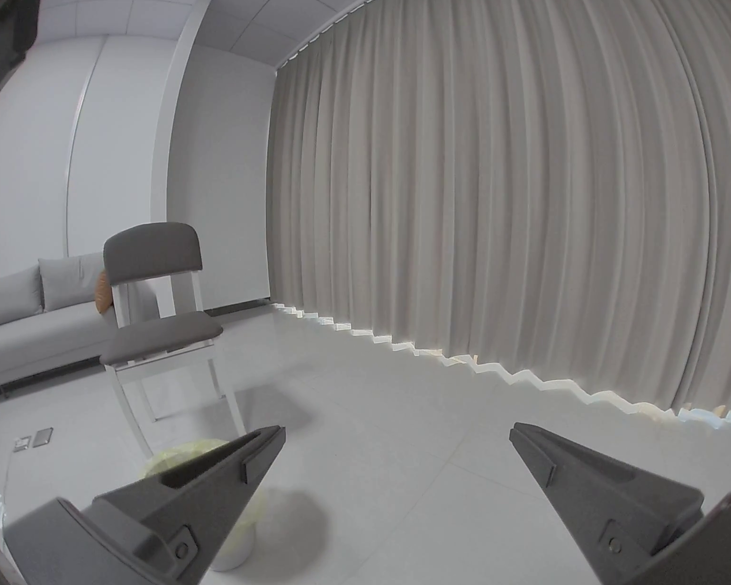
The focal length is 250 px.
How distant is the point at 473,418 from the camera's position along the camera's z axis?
0.851m

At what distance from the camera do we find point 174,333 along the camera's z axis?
0.640 meters

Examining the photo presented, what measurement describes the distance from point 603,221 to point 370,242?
4.565 ft

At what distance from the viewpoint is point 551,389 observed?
94.5cm

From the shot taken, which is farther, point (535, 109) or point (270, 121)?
point (270, 121)

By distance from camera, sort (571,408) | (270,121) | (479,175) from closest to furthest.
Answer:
(571,408) → (479,175) → (270,121)

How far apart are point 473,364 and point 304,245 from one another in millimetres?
1701

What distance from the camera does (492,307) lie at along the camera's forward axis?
115.8 centimetres

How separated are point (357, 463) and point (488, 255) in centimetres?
107.6

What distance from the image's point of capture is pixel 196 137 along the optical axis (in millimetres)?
2015

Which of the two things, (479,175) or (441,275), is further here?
(441,275)

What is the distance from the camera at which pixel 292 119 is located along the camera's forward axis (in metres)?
2.203

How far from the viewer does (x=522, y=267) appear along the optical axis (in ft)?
3.299

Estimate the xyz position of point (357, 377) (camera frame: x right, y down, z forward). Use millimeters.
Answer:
(-48, 440, 1241)

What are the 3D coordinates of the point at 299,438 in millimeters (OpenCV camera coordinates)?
(-254, 529, 810)

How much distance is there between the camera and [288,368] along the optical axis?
1.358m

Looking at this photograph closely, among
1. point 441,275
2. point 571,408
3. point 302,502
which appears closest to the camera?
point 302,502

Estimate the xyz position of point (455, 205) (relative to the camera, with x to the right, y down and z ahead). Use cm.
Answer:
(47.1, -47.1, 121.6)

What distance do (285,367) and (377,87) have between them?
193.9cm

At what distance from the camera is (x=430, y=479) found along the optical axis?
1.975ft

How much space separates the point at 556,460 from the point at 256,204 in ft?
9.954

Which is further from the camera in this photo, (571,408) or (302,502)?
(571,408)

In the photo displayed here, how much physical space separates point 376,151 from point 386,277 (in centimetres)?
85.4
